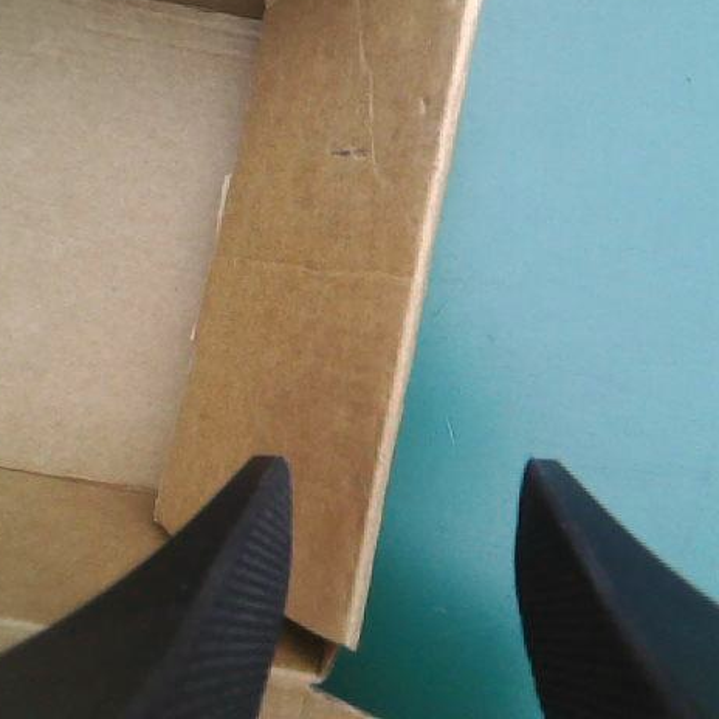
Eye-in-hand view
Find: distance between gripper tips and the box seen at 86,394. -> 18.7 cm
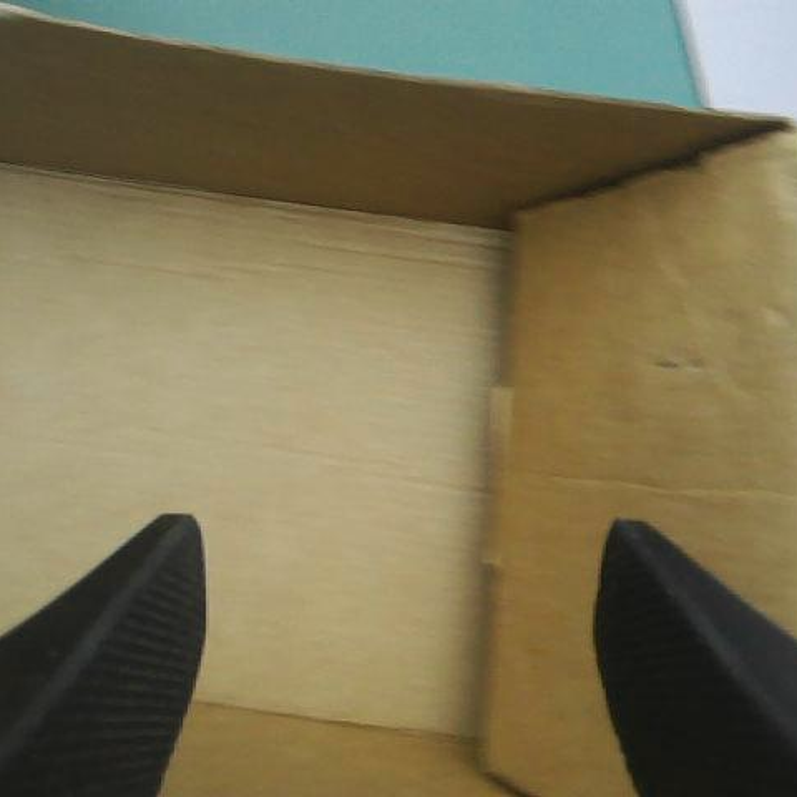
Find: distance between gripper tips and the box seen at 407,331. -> 19.0 cm
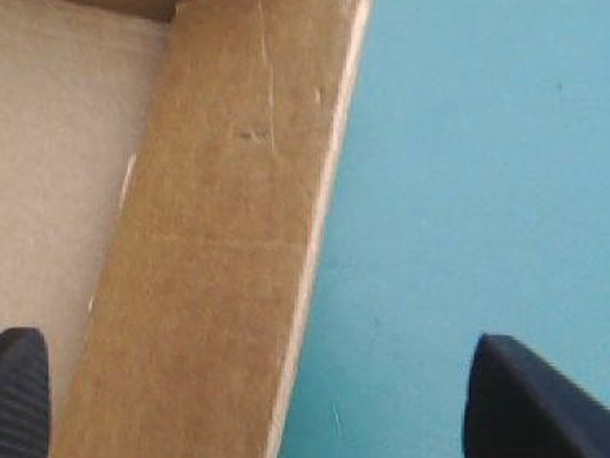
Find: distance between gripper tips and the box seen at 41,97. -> 22.5 cm
